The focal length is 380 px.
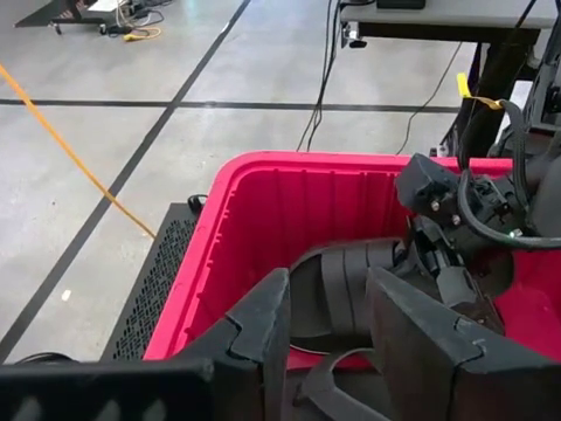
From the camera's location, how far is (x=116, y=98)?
266.2 centimetres

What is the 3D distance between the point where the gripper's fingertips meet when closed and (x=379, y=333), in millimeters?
22

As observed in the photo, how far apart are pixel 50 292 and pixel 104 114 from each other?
4.543 feet

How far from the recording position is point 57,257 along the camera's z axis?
1709 mm

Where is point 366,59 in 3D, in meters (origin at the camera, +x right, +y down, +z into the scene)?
(0.654, -1.150, 2.855)

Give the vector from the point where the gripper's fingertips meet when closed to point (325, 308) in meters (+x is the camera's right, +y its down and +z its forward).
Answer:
(0.036, 0.088, 0.306)

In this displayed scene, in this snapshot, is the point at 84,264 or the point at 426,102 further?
the point at 426,102

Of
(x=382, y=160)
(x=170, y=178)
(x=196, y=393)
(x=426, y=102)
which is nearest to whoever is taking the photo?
(x=196, y=393)

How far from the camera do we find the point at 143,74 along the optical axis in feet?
9.474

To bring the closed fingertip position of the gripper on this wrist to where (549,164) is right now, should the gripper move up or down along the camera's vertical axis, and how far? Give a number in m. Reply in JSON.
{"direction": "up", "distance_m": 0.049}

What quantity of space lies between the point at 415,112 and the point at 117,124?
74.03 inches

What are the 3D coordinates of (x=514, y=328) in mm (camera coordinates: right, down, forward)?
(292, 146, 456)

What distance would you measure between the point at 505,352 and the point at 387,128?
7.628 ft

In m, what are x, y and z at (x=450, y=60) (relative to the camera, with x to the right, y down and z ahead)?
(1.260, -1.113, 2.754)

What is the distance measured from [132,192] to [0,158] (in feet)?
3.148

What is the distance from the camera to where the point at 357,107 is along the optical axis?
2.428 meters

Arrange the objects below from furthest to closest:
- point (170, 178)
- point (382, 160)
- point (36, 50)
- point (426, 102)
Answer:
point (36, 50), point (426, 102), point (170, 178), point (382, 160)

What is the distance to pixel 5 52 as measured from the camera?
11.102 feet

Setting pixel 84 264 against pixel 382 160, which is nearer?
pixel 382 160

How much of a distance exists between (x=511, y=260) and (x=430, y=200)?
0.282ft

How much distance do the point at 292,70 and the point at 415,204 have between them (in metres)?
2.683

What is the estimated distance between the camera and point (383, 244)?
383mm

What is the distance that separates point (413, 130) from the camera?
2.209 m

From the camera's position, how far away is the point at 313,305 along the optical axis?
428 mm

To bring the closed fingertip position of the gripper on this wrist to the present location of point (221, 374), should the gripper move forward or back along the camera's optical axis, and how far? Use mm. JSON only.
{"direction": "back", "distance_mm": 69}

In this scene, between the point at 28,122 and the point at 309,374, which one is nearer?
the point at 309,374

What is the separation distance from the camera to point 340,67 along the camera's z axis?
280.2 cm
